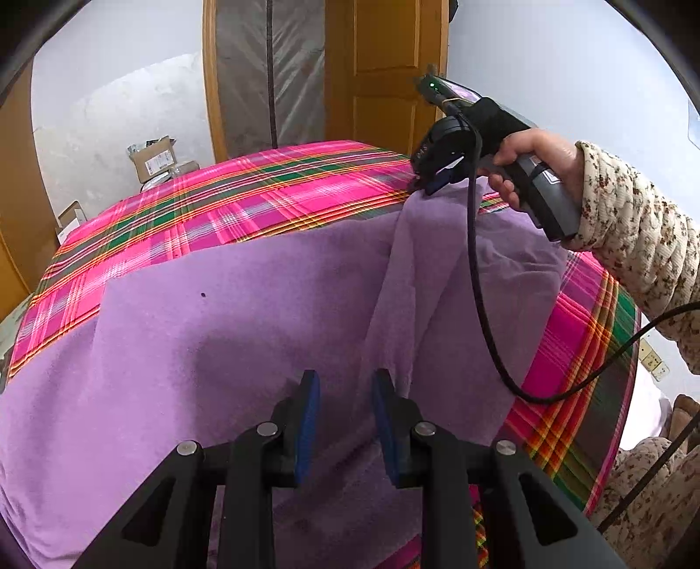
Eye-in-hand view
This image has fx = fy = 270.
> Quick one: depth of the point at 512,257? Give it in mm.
roughly 231 mm
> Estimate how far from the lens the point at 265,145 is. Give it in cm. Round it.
roughly 148 cm
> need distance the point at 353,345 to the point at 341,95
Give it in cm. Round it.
roughly 178 cm
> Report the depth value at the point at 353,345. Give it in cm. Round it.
roughly 15 cm
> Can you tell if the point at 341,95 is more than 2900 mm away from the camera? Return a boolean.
false
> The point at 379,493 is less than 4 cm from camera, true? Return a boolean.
false
